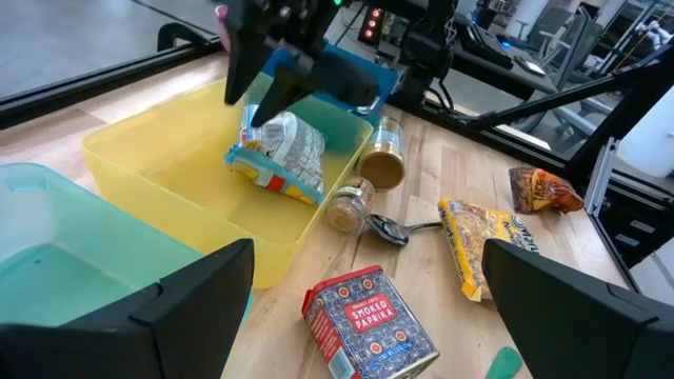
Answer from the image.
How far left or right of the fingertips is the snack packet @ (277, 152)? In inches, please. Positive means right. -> -2.9
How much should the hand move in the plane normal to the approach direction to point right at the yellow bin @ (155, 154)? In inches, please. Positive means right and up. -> (-7.9, -1.0)
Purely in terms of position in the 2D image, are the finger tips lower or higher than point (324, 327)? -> higher
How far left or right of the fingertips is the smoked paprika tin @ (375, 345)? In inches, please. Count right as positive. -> +0.5
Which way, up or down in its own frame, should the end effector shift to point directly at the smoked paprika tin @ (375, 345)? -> down
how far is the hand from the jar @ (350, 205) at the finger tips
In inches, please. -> 9.2
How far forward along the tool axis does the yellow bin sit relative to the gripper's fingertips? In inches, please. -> 9.6
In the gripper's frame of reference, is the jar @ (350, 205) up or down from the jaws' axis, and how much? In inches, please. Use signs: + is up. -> -2.9
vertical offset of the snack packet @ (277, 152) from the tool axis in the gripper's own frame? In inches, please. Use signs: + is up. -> -0.9
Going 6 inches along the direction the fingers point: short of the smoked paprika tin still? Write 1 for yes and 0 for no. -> 0
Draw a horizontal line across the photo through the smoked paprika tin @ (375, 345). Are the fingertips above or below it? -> above
